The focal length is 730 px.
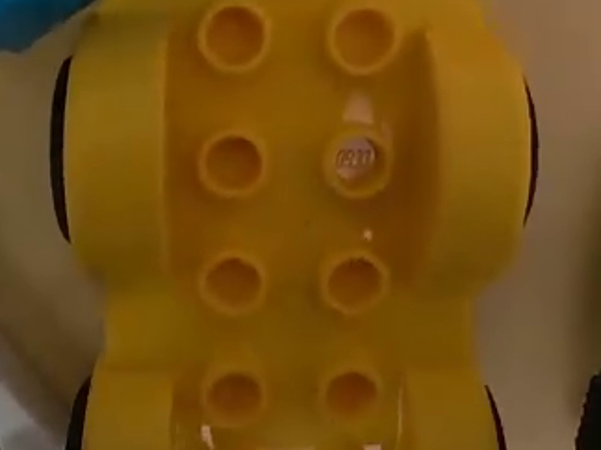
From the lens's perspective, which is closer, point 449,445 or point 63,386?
point 449,445

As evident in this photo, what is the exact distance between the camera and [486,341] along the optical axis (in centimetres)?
13.1

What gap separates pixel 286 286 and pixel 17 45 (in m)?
0.048

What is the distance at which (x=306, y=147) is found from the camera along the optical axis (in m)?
0.095

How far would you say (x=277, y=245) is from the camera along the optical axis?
0.322 feet

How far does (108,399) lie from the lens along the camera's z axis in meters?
0.099

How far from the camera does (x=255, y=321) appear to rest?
101 mm

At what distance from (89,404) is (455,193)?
56 mm

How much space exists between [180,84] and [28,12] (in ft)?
0.067

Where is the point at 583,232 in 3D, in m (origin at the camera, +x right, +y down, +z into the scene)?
(0.049, 0.001, 0.128)

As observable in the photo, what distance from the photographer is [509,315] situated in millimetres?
130

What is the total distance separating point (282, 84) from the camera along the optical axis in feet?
0.307

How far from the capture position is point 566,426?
13.6cm

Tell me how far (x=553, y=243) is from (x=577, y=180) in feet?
0.038

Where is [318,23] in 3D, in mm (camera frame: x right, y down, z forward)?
(2, -26, 93)

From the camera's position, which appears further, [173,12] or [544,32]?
[544,32]

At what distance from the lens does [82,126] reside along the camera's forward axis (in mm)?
87

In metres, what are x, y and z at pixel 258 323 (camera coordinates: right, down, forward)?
(-0.006, 0.013, 0.101)

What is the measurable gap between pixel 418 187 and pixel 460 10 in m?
0.025

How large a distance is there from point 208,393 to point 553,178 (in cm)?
6.8

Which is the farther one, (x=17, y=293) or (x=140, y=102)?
(x=17, y=293)
